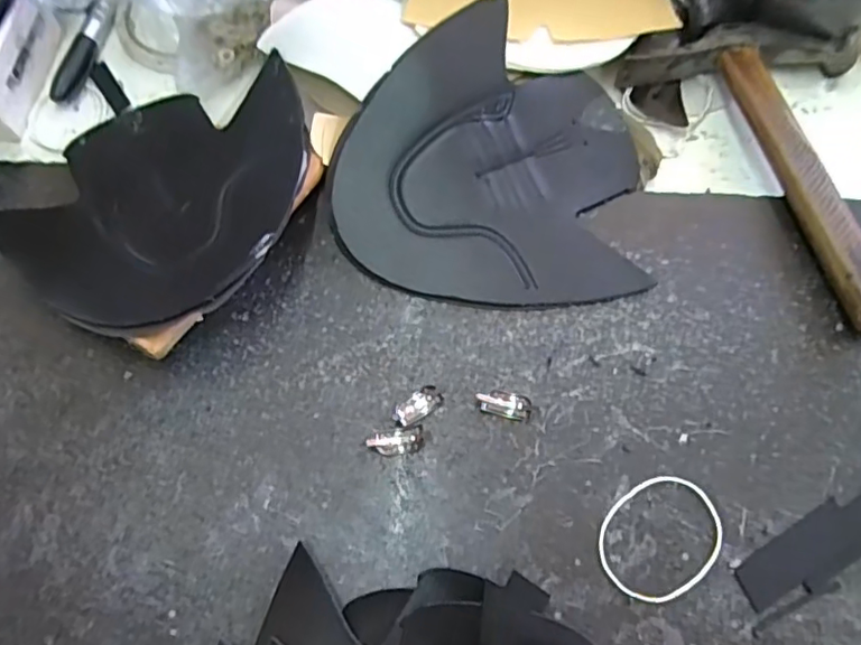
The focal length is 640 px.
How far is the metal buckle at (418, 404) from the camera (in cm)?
32.9
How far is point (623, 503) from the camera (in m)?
0.300
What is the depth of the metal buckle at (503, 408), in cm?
32.4
